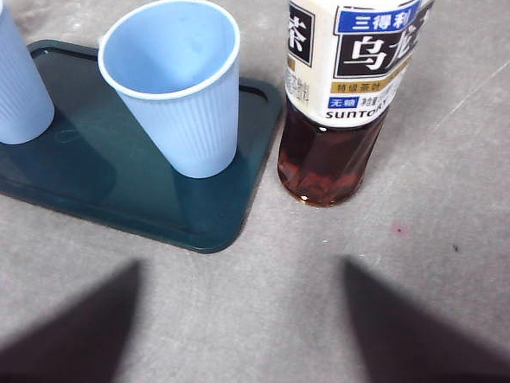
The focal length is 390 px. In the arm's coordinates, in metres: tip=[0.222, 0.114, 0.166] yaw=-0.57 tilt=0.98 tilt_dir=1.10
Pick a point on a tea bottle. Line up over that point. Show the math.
Tea bottle: at (351, 91)
Going straight down, the gripper lands at: (275, 355)
Gap right in the picture ≈ 0.049 m
Gap up in the picture ≈ 0.092 m
Picture right, in the arm's axes = (cos(yaw), sin(yaw)) = (cos(-0.57), sin(-0.57)) = (0.842, -0.540)
Picture up, in the arm's axes = (-sin(yaw), cos(yaw)) = (0.540, 0.842)
Move = gap right × picture right + gap up × picture up = 0.049 × (0.842, -0.540) + 0.092 × (0.540, 0.842) = (0.091, 0.051) m
Target = tip + move = (0.222, 0.114) + (0.091, 0.051) = (0.313, 0.165) m
Distance to move = √(0.091² + 0.051²) = 0.104 m
Lined up before moving (within 0.02 m)? 0.104 ≥ 0.02, so no
